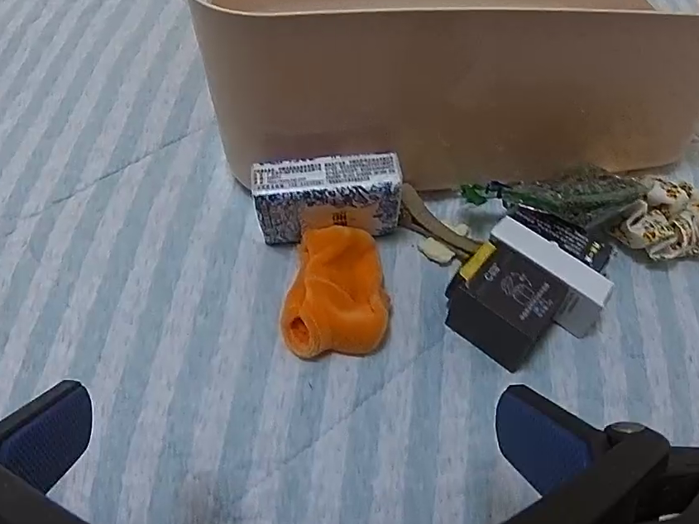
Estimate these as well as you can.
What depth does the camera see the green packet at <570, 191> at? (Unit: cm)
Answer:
27.0 cm
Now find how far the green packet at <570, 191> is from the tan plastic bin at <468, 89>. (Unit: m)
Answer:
0.071 m
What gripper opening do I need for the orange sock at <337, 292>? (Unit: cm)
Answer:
4.2 cm
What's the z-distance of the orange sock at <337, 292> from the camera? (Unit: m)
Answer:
0.260 m
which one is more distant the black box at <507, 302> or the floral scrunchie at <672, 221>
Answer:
The floral scrunchie
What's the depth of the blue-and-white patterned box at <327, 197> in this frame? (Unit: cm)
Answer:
26.5 cm
